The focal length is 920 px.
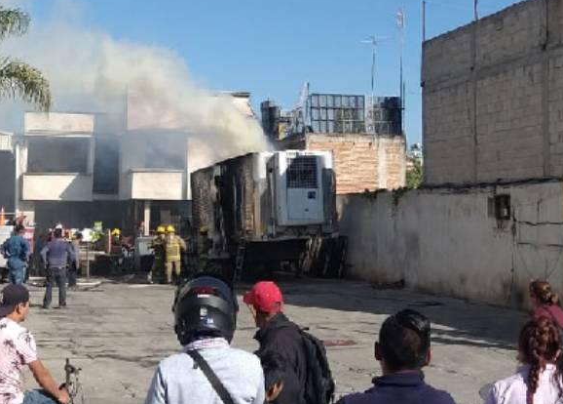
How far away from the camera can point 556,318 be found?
6560mm

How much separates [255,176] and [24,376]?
1417 centimetres

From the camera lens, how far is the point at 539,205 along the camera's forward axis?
17.6 meters

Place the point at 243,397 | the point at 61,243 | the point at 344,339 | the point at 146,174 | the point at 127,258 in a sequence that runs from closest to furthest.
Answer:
the point at 243,397 < the point at 344,339 < the point at 61,243 < the point at 127,258 < the point at 146,174

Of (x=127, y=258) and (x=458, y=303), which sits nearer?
(x=458, y=303)

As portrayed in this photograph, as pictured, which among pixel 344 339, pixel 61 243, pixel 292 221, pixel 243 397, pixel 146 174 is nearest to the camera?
pixel 243 397

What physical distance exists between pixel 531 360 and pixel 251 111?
130 feet

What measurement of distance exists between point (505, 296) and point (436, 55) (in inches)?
365

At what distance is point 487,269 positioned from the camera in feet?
63.4

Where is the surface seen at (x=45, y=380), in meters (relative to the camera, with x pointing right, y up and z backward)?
(-1.39, -1.04, -5.38)

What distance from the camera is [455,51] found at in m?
24.7

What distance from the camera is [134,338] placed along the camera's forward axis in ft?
46.9

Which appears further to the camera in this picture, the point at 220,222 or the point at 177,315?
the point at 220,222

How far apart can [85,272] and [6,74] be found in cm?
1124

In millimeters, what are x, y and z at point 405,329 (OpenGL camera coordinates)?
(433, -443, -3208)

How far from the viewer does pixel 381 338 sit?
321 centimetres

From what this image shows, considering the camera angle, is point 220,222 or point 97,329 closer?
point 97,329

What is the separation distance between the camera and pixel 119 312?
1799 cm

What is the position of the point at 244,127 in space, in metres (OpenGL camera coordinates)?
(-1.60, 3.27, -40.31)

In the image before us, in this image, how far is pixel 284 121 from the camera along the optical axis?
145ft

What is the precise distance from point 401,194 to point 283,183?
3.06m

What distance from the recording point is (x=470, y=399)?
9.63 meters

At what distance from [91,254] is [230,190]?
6821mm
